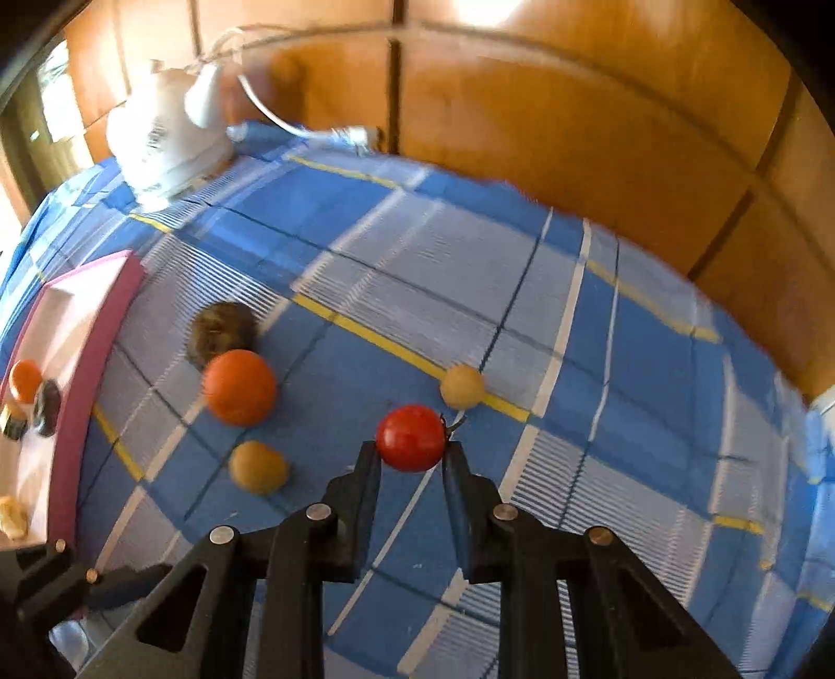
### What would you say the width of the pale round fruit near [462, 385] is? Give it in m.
I'd say 0.023 m.

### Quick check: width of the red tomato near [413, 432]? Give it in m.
Looks like 0.025 m.

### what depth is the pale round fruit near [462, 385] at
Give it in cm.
16.2 cm or so.

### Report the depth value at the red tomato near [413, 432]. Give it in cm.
Depth: 11.1 cm.

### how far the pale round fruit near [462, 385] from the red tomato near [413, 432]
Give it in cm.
It's about 5.8 cm.

